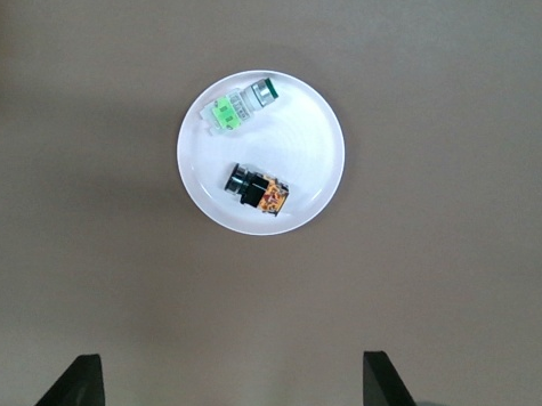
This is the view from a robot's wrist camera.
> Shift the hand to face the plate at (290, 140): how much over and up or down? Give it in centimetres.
right by 4.6 / up by 8.7
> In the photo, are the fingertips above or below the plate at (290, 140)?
below
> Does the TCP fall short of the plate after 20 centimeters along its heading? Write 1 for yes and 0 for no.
1
